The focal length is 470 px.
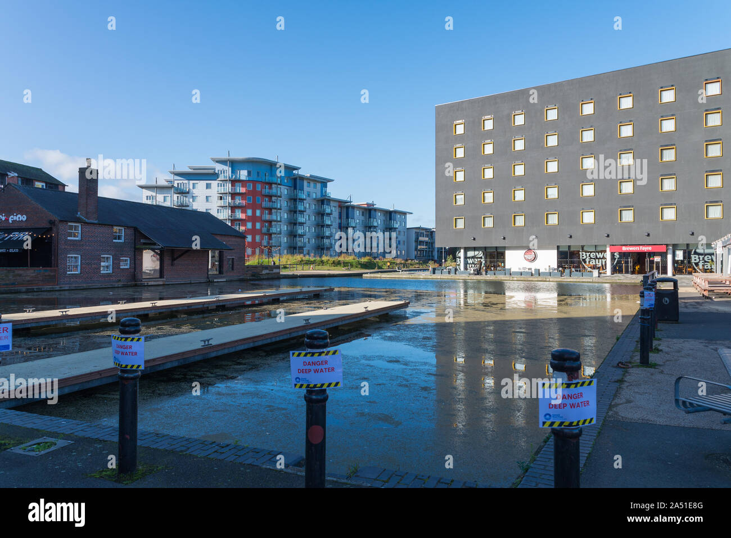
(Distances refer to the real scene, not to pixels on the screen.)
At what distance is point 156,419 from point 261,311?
1193 cm

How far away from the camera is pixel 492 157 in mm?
51625

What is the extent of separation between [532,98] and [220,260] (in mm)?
36179

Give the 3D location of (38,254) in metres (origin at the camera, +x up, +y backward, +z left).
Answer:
(0.98, -32.91, 22.74)

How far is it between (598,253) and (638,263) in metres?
3.82

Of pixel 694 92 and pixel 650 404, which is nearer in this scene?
pixel 650 404

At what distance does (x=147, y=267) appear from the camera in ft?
191

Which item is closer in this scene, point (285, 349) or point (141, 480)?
point (141, 480)

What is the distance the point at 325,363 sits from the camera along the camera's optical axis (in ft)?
11.9

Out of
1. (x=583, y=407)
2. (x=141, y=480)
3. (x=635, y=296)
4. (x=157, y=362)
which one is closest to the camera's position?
(x=583, y=407)

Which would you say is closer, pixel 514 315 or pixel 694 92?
pixel 514 315

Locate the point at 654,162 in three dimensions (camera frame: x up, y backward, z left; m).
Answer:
(10.00, -44.50, -27.16)

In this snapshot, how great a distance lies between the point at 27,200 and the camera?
3234cm

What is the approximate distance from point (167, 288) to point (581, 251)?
39.7 metres

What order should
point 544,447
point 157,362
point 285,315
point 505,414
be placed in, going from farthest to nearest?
point 285,315 → point 157,362 → point 505,414 → point 544,447

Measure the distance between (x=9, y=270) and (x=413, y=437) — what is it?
3139 cm

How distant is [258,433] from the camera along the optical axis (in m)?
5.42

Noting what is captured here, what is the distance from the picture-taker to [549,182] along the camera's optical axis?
1924 inches

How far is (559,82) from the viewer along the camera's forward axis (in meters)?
48.5

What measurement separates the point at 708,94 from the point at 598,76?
946 cm

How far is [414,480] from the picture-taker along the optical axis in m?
4.05

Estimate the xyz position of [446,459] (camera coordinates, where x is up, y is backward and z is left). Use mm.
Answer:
(-1849, -4602, -790)

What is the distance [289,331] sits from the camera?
11.3 m
